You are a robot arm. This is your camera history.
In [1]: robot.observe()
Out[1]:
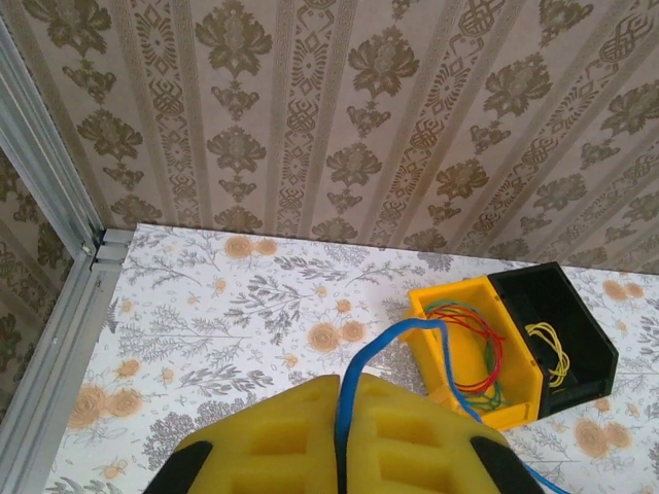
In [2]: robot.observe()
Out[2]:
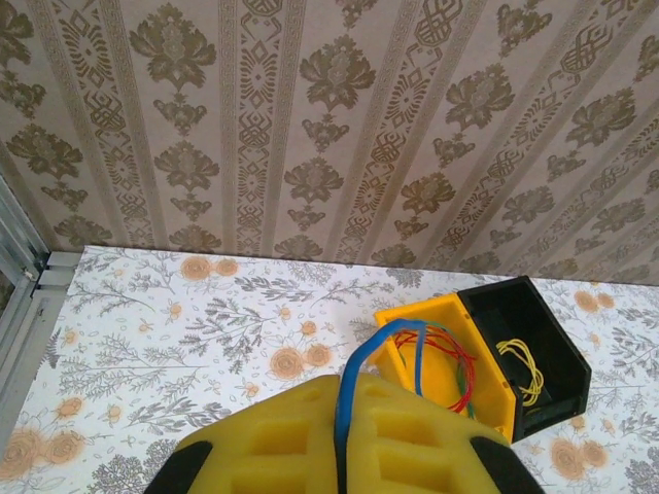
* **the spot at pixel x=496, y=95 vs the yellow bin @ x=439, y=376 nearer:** The spot at pixel x=496, y=95
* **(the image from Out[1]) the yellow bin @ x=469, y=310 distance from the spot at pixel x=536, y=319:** 144 mm
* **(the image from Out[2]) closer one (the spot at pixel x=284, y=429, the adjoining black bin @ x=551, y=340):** The spot at pixel x=284, y=429
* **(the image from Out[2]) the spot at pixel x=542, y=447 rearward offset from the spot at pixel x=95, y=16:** 184 mm
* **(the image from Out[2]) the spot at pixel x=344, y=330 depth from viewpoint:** 538 mm
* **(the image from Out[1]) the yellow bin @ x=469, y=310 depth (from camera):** 529 mm
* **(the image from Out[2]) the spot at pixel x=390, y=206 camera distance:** 509 mm
